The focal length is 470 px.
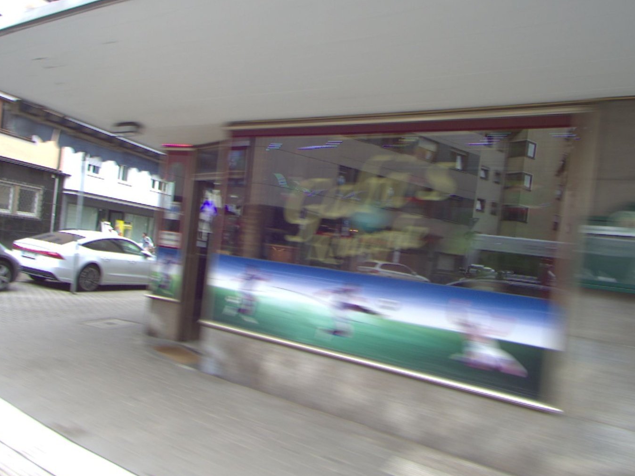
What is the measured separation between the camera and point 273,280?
4344 millimetres

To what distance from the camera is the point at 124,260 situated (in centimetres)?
1182

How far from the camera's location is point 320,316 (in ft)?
13.4

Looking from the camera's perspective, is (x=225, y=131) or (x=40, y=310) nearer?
(x=225, y=131)

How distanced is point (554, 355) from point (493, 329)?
403 mm

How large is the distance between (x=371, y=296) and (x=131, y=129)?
3.34 m

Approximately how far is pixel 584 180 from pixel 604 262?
0.52 m

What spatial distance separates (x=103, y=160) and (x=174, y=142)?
215 centimetres

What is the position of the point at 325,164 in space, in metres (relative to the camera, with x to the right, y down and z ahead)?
(0.11, -1.24, 8.33)

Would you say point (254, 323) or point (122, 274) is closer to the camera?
point (254, 323)

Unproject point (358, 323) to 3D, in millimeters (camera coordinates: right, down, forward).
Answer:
(331, 682, 3900)

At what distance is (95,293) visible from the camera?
34.7 ft

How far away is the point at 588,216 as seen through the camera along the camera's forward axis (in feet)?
10.7

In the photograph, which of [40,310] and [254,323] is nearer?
[254,323]

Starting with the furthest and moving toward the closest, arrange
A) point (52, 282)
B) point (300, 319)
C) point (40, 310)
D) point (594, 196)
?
point (52, 282), point (40, 310), point (300, 319), point (594, 196)

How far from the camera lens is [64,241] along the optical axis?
10521mm

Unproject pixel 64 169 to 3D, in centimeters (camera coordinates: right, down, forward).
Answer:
(-1238, -324, 2176)

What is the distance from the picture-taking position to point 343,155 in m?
8.07

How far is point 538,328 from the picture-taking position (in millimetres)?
3359

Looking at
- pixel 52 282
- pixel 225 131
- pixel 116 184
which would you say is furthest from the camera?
pixel 116 184

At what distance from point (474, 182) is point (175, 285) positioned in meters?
5.31

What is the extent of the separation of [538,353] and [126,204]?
85.0 ft

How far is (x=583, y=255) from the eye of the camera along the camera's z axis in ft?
10.4
